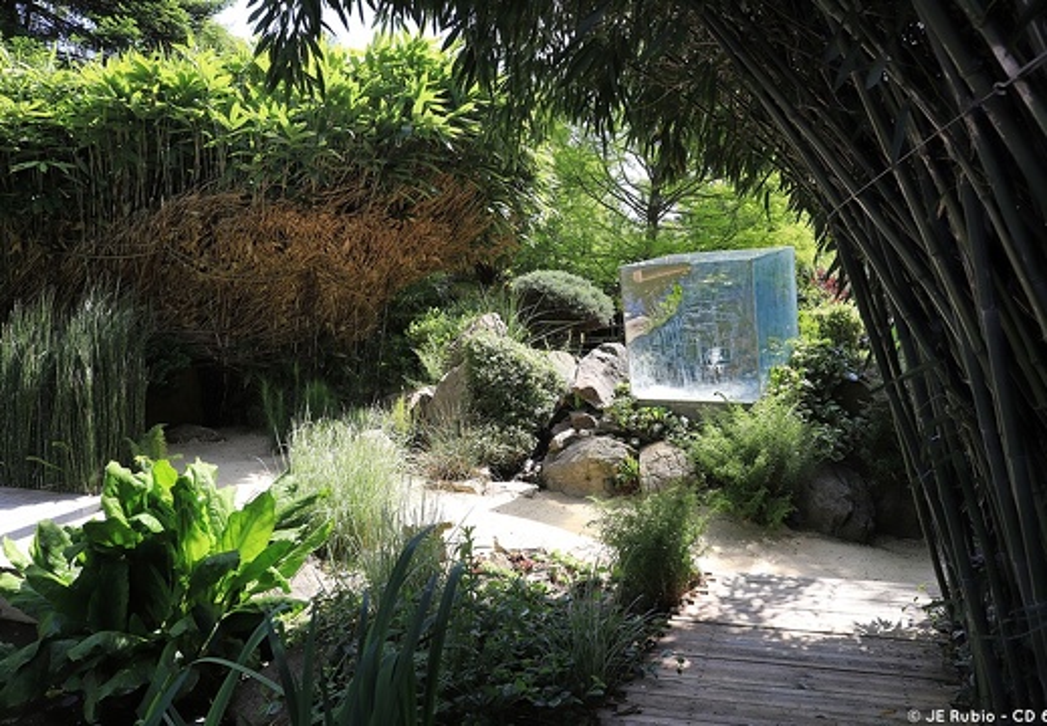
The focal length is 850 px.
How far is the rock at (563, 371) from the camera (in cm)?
731.6
